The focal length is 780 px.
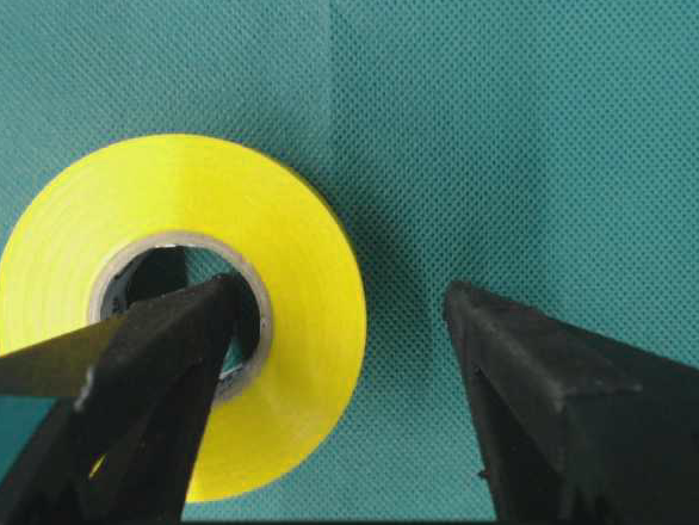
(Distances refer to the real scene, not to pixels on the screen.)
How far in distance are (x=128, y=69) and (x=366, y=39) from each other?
5.2 cm

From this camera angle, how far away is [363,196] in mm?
170

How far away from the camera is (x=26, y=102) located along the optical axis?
16.9 centimetres

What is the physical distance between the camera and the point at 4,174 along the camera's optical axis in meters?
0.170

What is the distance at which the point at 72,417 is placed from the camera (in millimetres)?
85

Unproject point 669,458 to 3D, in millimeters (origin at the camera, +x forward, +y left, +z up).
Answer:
(79, -33, -20)

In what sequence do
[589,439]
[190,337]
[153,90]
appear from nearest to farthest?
[589,439] < [190,337] < [153,90]

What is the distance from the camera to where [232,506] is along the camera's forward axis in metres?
0.177

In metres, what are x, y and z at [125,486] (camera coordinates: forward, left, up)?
(0.118, 0.034, -0.034)

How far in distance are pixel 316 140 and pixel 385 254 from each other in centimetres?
2.9

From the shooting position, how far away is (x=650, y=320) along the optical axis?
0.566 feet

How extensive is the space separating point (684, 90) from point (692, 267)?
0.039 meters

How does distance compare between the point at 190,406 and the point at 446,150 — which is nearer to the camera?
the point at 190,406

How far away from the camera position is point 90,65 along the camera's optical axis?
16.8 cm

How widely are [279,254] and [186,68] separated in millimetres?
51

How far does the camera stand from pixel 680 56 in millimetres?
167

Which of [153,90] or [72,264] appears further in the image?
[153,90]

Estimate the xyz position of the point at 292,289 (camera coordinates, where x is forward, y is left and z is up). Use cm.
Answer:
(14.7, 1.1, -0.5)

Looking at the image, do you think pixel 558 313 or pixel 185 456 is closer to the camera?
pixel 185 456

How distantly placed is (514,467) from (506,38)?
0.305 feet

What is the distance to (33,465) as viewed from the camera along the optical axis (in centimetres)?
7.8

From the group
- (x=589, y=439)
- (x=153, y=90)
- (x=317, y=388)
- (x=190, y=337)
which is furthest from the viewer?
(x=153, y=90)

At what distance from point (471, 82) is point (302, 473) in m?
0.095
